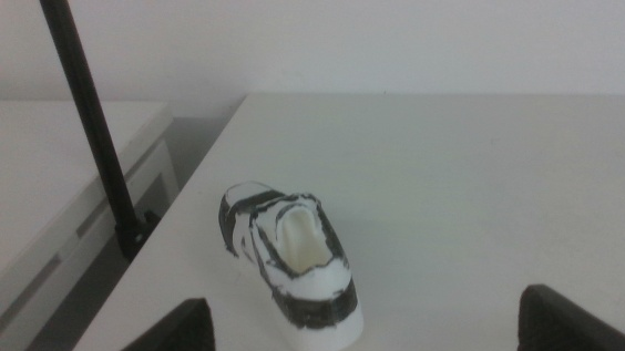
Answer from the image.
**Straight-line distance, gripper fingertips to the black pole seen at (95, 132)?**
39.2 cm

**Forward gap along the gripper's axis between gripper tips and the shoe seen at (290, 266)?**
15.5 cm

**What's the sideways correction so the jaws line up with the shoe seen at (290, 266)?**
left 4.0 cm

